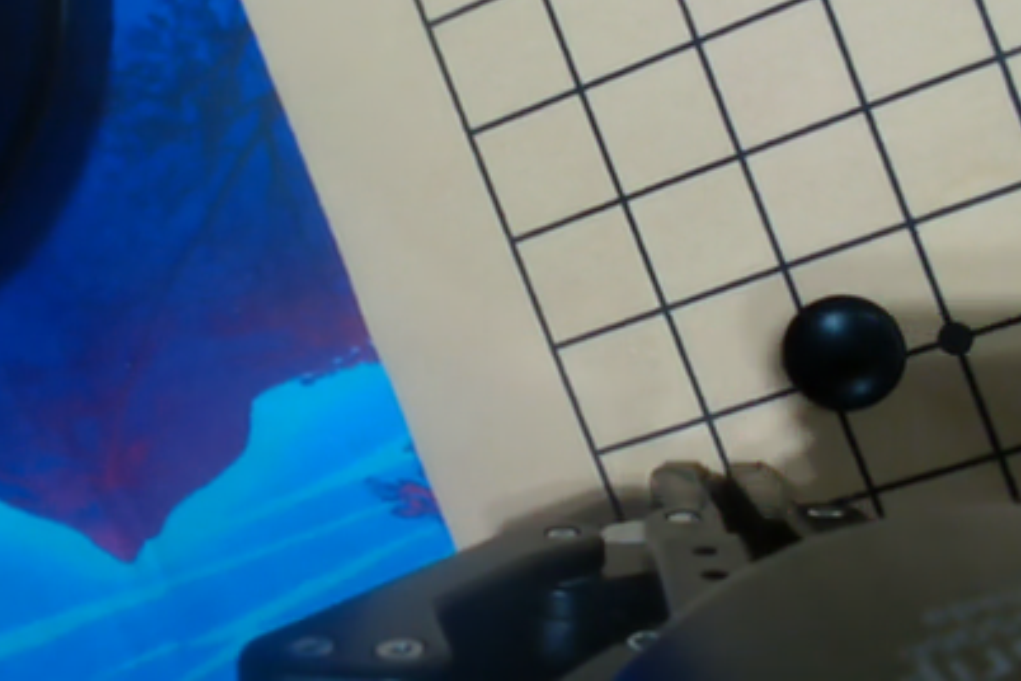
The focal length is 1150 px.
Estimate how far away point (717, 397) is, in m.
0.221
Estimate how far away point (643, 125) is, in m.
0.218
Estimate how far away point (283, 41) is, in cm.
23.1
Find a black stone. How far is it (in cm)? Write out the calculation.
Position in the image: (844, 351)
Endpoints: (783, 354), (905, 354)
Size in the image = 905 - 783 = 122 px
True size ~ 2.2 cm
Depth = focal length * true size / size in the image = 1150 * 2.2 / 122 = 20.7 cm
